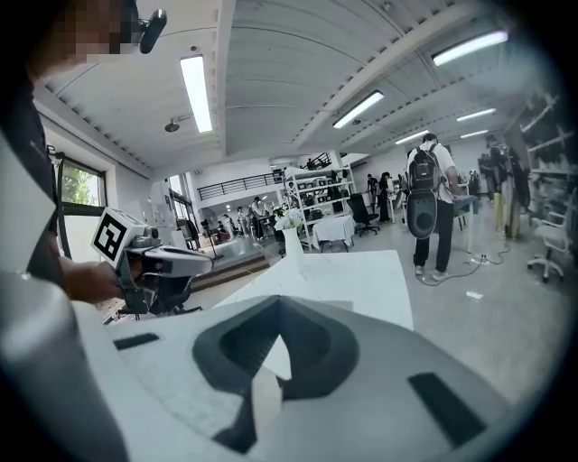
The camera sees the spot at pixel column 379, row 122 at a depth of 270.1 cm.
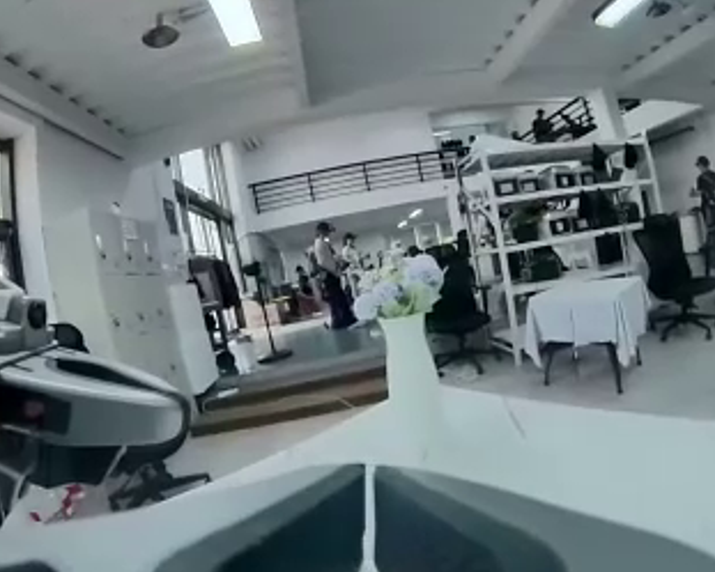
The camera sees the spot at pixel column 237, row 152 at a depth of 412.1 cm.
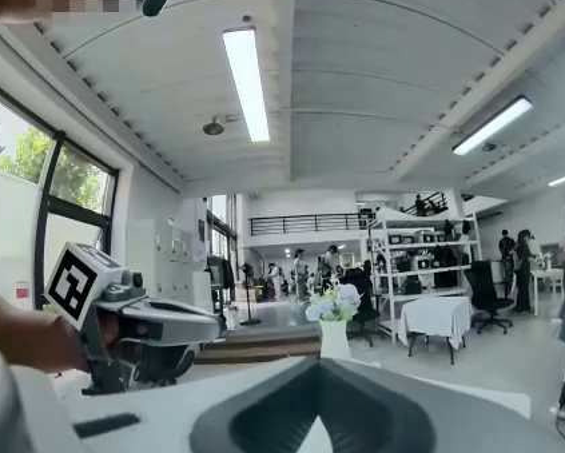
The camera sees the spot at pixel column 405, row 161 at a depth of 289.7 cm.
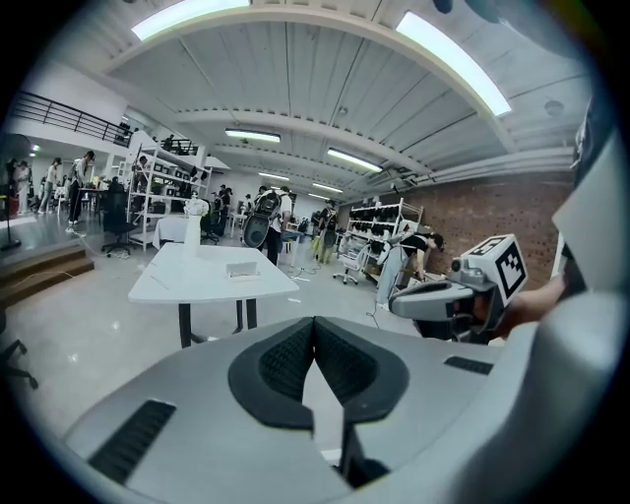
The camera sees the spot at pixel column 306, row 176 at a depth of 507.1 cm.
